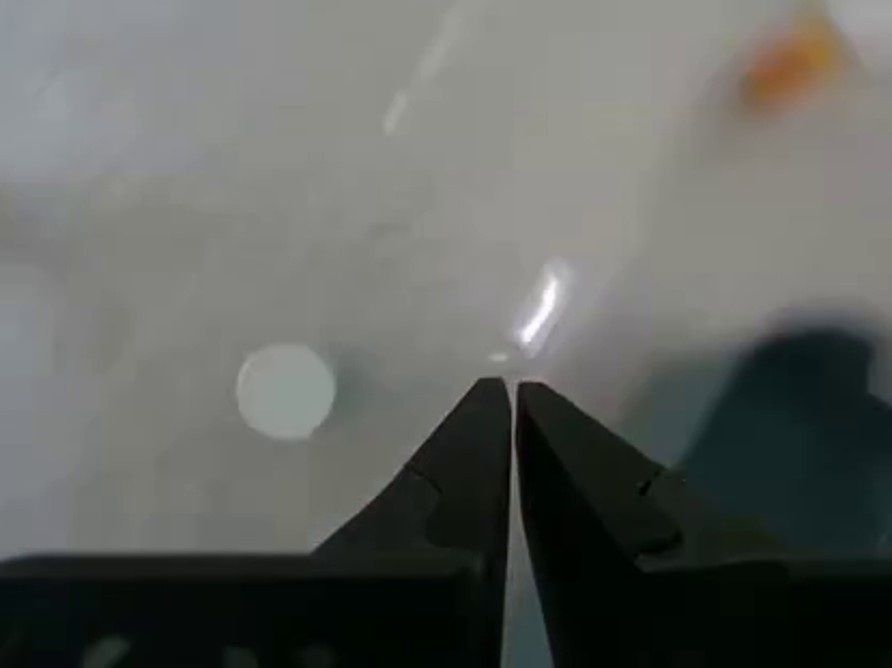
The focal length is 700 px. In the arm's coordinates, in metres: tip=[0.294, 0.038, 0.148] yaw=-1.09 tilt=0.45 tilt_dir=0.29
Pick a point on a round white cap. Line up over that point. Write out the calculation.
Round white cap: pixel (284, 389)
Going straight down, the gripper lands at: (444, 378)
Offset right in the image ~ -0.050 m
Offset up in the image ~ -0.001 m
Image right, in the arm's axes = (cos(yaw), sin(yaw)) = (cos(-1.09), sin(-1.09)) = (0.462, -0.887)
Image up, in the arm's axes = (-sin(yaw), cos(yaw)) = (0.887, 0.462)
Move = offset right * image right + offset up * image up = -0.050 * (0.462, -0.887) + (-0.001) * (0.887, 0.462) = (-0.024, 0.044) m
Goal = tip + move = (0.294, 0.038) + (-0.024, 0.044) = (0.270, 0.082) m
Length of the move = sqrt((-0.024)**2 + 0.044**2) = 0.050 m
Lined up before moving (within 0.02 m)? 0.050 >= 0.02, so no
